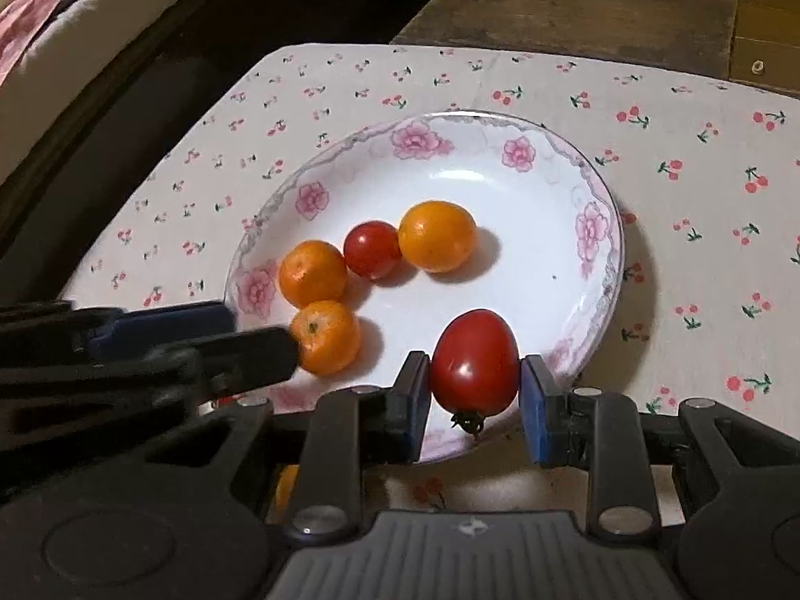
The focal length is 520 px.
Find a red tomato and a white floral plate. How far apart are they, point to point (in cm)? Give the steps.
Red tomato: at (472, 378), depth ≈ 13.8 cm
White floral plate: at (546, 262), depth ≈ 23.7 cm
Offset in the image plane ≈ 4.4 cm
Depth offset = 23.7 − 13.8 = 9.9 cm
Distance = √(offset in the image plane² + depth offset²) = √(4.4² + 9.9²) = 10.8 cm
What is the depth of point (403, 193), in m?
0.283
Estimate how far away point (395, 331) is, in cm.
23.7
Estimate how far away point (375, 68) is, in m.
0.378
